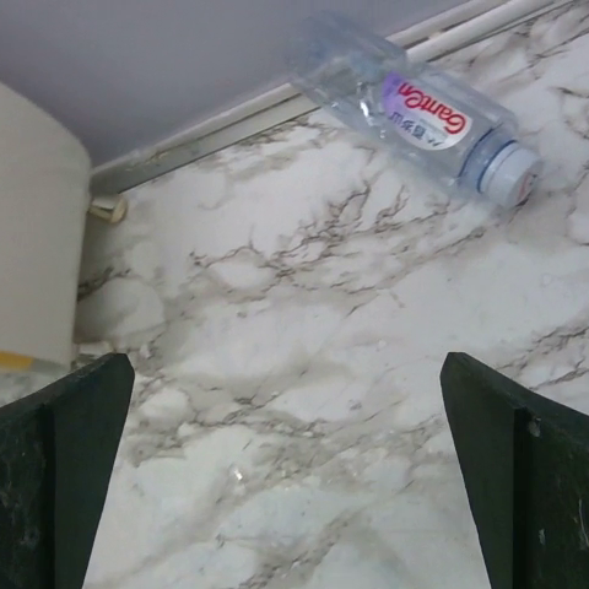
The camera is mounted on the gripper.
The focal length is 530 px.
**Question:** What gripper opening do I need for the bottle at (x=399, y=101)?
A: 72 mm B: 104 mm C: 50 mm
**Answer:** C

